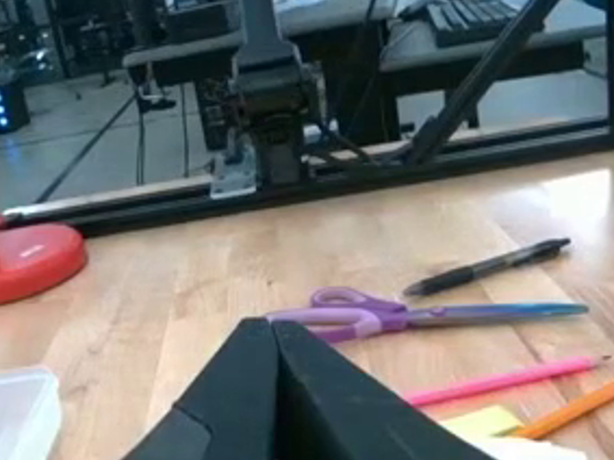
Nearer to camera: the point at <215, 50>, or the point at <257, 103>?
=> The point at <257, 103>, it seems.
What depth would a depth sensor at the camera report for the point at <426, 341>? [cm] A rough figure will do.
=> It's 47 cm away.
depth of the point at <443, 165>
[cm] A rough figure will do.
=> It's about 76 cm away.
